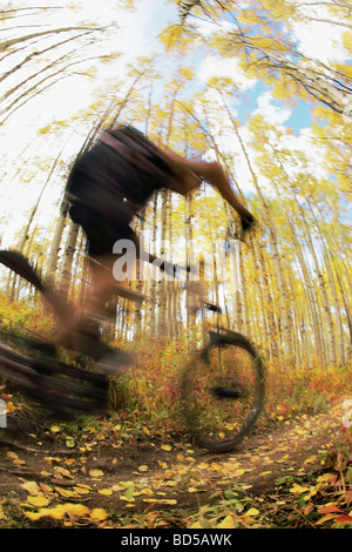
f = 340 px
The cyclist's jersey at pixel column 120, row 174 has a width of 0.46 meters.
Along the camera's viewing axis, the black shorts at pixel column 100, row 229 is 1.78 meters out.
